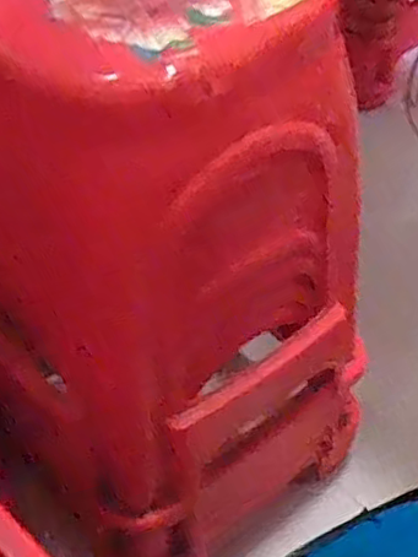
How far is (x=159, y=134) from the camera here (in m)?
0.537

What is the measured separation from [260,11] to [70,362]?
1.080ft

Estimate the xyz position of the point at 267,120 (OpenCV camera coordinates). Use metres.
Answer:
(0.046, -0.116, 0.579)

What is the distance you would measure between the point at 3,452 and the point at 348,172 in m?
0.430

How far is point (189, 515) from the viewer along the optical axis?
795 millimetres

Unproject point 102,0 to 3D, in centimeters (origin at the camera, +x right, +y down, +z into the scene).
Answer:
(-6.8, -18.1, 54.7)

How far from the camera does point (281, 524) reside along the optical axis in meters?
0.978

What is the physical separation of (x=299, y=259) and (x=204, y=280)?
0.114m

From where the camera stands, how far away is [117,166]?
1.796 ft

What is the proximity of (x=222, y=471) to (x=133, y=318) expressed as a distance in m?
0.237

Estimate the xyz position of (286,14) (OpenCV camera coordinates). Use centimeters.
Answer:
(5.8, -18.5, 56.1)

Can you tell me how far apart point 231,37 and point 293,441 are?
48.9 cm

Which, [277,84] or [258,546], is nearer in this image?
[277,84]

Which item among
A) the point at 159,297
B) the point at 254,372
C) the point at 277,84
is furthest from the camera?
the point at 254,372

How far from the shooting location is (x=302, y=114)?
607mm

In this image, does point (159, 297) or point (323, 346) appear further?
point (323, 346)

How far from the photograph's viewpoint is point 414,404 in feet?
5.590

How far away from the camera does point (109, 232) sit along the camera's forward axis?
0.586 meters

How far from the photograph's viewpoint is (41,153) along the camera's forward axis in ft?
1.793

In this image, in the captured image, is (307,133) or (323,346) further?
(323,346)

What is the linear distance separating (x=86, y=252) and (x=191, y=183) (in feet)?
0.331

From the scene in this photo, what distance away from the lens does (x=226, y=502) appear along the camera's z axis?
83.6cm

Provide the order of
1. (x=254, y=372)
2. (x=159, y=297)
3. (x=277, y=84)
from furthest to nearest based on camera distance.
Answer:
1. (x=254, y=372)
2. (x=159, y=297)
3. (x=277, y=84)
